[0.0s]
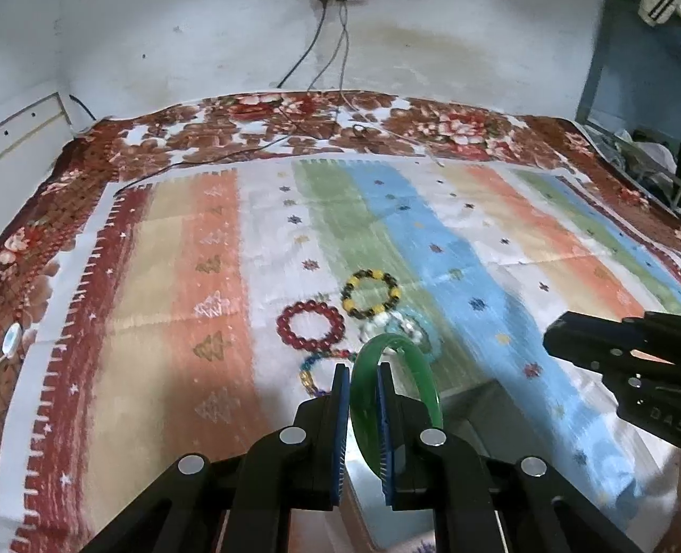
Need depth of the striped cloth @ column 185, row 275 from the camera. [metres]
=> Maybe 0.399 metres.
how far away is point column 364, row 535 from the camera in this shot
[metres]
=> 0.147 metres, roughly.
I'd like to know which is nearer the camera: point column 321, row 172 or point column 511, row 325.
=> Point column 511, row 325 is closer to the camera.
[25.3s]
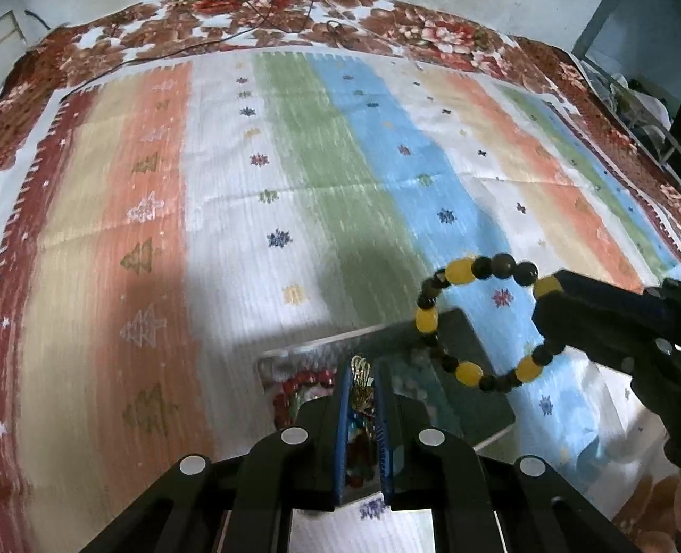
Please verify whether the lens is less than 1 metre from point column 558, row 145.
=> Yes
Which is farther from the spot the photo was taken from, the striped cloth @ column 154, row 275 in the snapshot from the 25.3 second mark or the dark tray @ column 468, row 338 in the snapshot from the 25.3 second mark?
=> My answer is the striped cloth.
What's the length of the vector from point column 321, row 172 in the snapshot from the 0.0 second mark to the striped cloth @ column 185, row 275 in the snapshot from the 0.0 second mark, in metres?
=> I get 0.369 metres.
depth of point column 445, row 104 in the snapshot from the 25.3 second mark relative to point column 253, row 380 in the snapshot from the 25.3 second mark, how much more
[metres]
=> 0.311 metres farther.
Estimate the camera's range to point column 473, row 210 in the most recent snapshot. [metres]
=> Its depth is about 0.374 metres.
